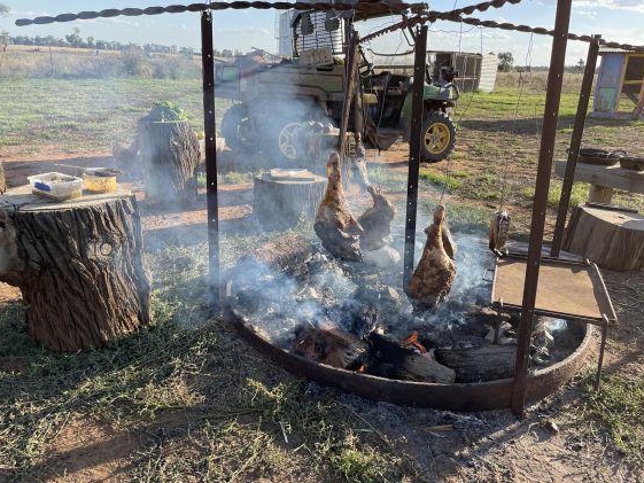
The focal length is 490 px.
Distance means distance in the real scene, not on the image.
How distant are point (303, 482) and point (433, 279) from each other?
68.6 inches

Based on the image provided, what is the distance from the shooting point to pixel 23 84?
2530 cm

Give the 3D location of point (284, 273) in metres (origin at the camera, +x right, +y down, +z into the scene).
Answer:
(-0.35, 0.30, 4.55)

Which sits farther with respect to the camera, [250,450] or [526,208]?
[526,208]

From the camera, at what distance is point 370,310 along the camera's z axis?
3.96 meters

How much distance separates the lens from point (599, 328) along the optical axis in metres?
4.40

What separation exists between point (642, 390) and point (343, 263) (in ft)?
8.70

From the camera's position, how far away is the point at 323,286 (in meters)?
4.45

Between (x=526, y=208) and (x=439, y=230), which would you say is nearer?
(x=439, y=230)

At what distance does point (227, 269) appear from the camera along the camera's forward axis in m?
5.12

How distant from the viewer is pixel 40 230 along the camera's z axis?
332 centimetres

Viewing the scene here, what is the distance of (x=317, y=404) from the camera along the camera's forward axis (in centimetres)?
314

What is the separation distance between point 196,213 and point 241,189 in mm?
1655

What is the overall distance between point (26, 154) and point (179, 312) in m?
8.91

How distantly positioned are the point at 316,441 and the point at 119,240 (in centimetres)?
201

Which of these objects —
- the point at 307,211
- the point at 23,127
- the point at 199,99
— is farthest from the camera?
the point at 199,99

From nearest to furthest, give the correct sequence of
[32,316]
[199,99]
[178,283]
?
[32,316] → [178,283] → [199,99]

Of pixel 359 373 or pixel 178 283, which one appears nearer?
pixel 359 373

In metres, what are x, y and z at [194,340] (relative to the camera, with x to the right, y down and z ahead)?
(-1.00, 0.77, 3.85)

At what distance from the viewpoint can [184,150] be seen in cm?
777

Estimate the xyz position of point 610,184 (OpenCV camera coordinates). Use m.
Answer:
(3.89, -0.77, 6.57)

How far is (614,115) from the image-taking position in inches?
861

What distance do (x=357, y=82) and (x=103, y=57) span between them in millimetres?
41529
